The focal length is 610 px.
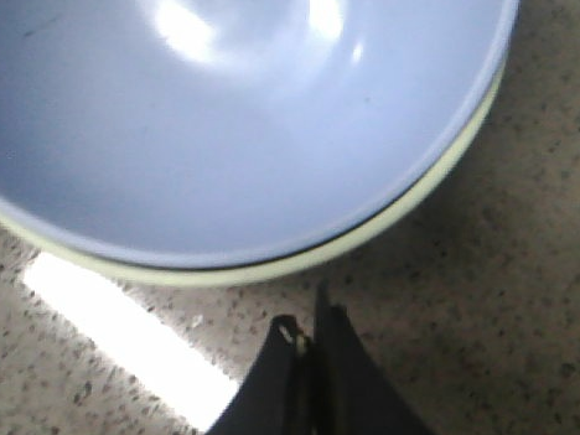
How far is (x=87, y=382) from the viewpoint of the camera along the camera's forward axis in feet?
0.582

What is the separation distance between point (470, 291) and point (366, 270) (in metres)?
0.030

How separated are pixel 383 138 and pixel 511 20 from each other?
1.43 inches

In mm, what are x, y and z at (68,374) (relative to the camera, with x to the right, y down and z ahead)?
(-63, 45, 178)

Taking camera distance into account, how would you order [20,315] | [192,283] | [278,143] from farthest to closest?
[20,315] → [278,143] → [192,283]

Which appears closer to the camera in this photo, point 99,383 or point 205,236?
point 205,236

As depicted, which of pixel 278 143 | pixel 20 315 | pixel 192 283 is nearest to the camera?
pixel 192 283

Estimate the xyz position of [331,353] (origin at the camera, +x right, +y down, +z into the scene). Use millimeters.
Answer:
(6, 21, 96)

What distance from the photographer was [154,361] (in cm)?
17.7

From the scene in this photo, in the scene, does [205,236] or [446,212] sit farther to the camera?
[446,212]

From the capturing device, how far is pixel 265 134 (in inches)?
6.54

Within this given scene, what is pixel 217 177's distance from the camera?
15.3 cm

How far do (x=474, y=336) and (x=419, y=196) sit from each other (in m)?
0.065

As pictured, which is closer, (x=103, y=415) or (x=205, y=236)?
(x=205, y=236)

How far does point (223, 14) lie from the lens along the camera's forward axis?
18.7cm

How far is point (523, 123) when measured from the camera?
0.183 meters

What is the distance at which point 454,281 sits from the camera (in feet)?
0.574

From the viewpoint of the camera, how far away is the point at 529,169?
0.590 ft

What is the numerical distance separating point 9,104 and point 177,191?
0.045 m

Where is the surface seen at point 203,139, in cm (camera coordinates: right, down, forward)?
(-2.3, -2.1, 16.5)

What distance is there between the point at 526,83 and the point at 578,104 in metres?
0.016

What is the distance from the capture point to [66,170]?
144 mm

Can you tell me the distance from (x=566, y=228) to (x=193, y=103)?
0.113m
